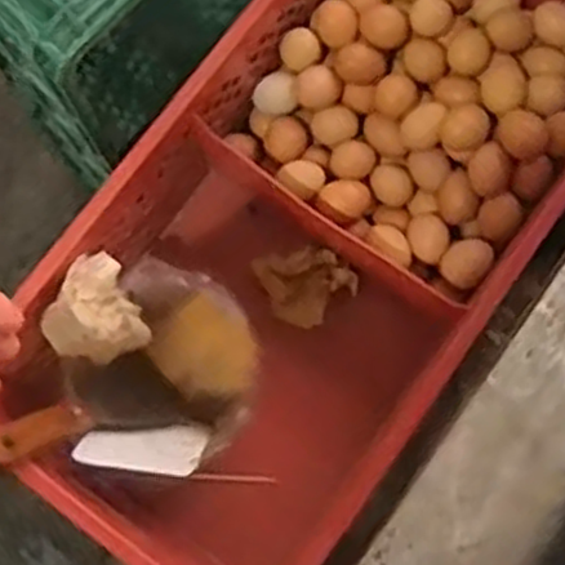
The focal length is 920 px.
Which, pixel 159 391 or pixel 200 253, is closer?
pixel 159 391

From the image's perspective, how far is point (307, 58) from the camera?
0.885m

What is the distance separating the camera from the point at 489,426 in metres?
0.554

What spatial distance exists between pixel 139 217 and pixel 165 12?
0.312 metres

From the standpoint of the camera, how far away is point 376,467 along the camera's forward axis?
2.435ft

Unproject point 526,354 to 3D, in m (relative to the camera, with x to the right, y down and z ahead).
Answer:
(0.149, 0.044, 0.561)

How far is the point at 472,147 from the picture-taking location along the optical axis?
0.854 m

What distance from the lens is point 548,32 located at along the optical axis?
0.882m

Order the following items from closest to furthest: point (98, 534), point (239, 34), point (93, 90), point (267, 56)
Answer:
1. point (98, 534)
2. point (239, 34)
3. point (267, 56)
4. point (93, 90)

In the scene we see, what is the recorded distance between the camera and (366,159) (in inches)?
35.12

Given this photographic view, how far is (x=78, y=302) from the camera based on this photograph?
765 mm

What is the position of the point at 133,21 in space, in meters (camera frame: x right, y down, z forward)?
(-0.172, -0.301, 1.051)

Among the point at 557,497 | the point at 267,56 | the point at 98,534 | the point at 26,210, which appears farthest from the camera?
the point at 26,210

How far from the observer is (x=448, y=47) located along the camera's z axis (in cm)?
87.2

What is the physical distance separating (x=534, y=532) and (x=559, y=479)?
0.034 meters

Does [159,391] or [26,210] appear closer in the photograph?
[159,391]

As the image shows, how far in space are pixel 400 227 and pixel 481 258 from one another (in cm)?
8.5

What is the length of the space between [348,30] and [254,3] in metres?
0.105

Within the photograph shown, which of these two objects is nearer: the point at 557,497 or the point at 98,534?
the point at 557,497

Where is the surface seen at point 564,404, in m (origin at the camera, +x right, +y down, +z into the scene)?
(0.169, 0.073, 0.552)

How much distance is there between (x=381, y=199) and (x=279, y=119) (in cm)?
13.0

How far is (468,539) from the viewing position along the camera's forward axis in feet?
1.762

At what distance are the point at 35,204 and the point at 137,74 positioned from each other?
36.0 cm
